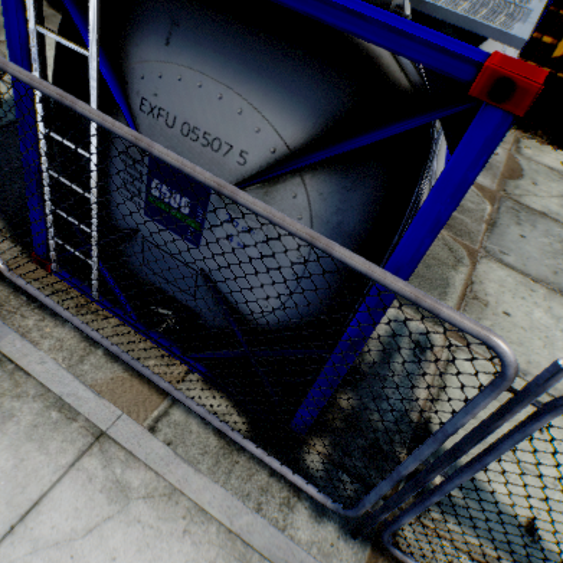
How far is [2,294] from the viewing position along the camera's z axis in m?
3.93

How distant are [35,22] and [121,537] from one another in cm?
327

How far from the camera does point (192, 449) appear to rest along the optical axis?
351 centimetres

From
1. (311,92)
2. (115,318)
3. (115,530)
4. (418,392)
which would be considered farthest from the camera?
(418,392)

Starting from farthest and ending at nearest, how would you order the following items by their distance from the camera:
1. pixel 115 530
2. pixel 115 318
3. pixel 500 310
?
pixel 500 310 → pixel 115 318 → pixel 115 530

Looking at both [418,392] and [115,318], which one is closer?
[115,318]

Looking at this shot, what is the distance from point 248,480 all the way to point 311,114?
2628 mm

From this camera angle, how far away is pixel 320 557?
129 inches

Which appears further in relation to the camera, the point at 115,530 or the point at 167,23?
the point at 115,530

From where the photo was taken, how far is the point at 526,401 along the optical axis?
2.07 meters

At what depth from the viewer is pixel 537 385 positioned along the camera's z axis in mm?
2002

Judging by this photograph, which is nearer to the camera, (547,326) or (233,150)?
(233,150)

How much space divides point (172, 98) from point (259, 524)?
2884mm

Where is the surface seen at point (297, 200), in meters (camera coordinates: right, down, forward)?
(0.08, -0.46, 2.60)

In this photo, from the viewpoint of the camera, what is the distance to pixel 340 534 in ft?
11.2

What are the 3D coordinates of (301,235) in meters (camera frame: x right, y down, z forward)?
(0.09, -0.22, 2.14)

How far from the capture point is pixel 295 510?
3.44 metres

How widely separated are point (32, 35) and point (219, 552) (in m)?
3.52

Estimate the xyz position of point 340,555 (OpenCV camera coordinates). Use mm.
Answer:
(397, 1893, 3333)

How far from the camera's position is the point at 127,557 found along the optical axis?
2939 millimetres

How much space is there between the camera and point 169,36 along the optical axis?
2.44 metres

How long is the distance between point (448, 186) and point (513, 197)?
262 inches

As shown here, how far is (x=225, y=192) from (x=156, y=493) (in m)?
2.25
